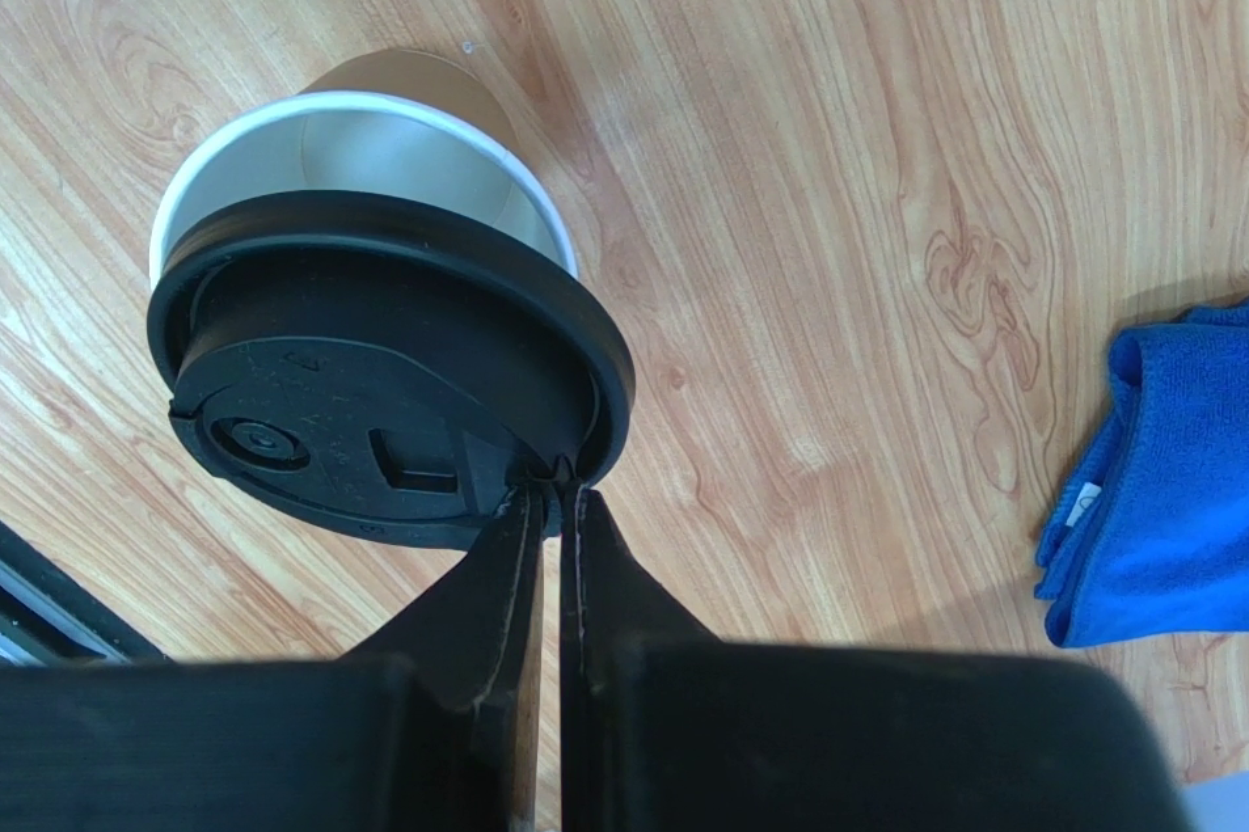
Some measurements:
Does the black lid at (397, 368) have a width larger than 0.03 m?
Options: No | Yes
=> Yes
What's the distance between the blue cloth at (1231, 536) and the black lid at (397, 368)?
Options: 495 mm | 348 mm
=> 348 mm
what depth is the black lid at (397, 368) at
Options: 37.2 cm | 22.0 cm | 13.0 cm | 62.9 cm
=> 13.0 cm
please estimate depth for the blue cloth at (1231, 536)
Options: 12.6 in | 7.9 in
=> 12.6 in
